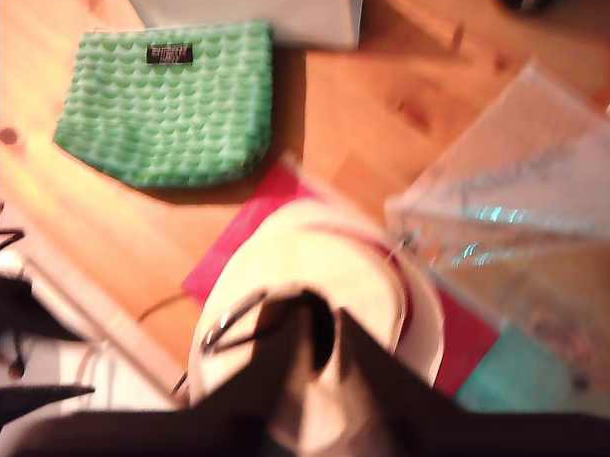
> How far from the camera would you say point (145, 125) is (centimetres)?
46.2 centimetres
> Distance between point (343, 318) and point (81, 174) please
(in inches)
18.6 inches
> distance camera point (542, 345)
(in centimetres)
37.5 centimetres
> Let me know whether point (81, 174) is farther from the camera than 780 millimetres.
nope
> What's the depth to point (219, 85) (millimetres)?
433 millimetres
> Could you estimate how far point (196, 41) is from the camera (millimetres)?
450 millimetres
